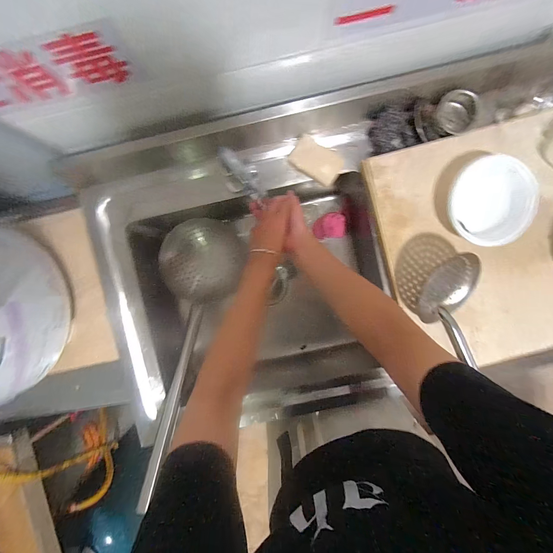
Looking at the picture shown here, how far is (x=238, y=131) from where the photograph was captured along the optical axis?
0.507 meters

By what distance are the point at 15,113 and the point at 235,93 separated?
1.154ft

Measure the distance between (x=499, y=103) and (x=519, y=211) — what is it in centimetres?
24.0

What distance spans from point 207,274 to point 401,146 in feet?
1.780

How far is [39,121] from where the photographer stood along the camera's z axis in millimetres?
431

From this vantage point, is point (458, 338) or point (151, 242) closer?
point (458, 338)

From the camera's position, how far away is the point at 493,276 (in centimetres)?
49.7

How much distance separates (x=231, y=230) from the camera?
679mm

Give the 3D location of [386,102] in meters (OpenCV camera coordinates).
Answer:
(0.206, -0.325, 0.484)

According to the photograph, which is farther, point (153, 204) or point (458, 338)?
point (153, 204)

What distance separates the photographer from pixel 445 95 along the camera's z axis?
0.484 metres

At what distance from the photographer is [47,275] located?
0.482 meters

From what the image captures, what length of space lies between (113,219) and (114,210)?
1.9 cm

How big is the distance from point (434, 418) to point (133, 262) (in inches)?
23.40

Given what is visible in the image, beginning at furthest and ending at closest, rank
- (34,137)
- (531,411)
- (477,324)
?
(477,324) → (34,137) → (531,411)

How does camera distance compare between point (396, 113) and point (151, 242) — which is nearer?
point (396, 113)

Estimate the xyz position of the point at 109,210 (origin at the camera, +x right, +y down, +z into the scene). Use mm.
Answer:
(-351, -140, 544)

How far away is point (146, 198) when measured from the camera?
55.5 cm

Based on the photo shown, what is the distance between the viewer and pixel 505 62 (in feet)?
1.597

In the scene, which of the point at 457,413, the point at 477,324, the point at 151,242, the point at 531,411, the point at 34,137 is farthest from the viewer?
the point at 151,242

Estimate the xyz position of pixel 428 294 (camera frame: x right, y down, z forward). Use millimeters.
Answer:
(297, 36, 504)

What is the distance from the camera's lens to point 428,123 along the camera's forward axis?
48.6cm

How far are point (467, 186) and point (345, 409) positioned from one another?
51.3 centimetres
